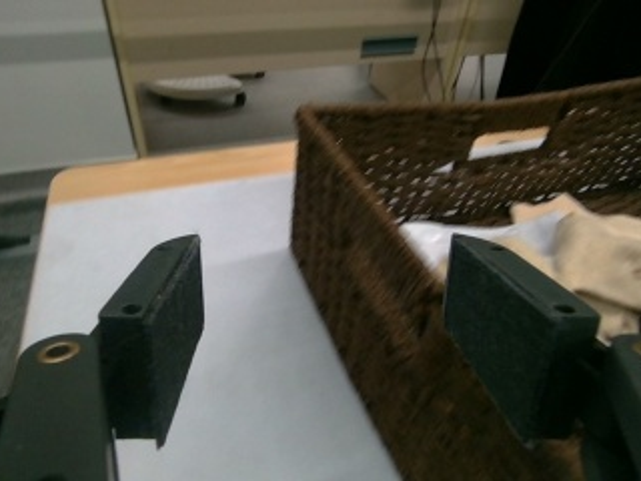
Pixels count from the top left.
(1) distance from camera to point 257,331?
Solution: 30 cm
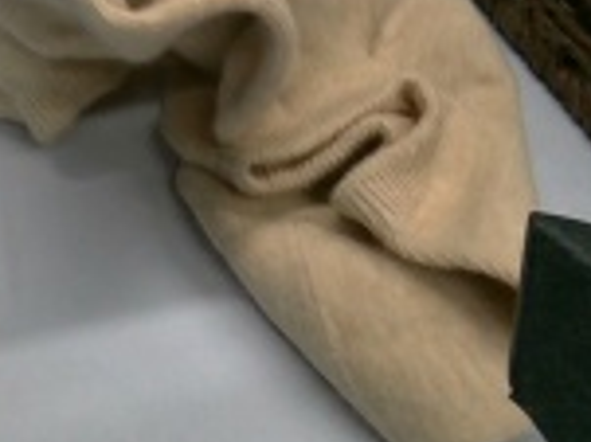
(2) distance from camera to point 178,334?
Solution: 16 cm
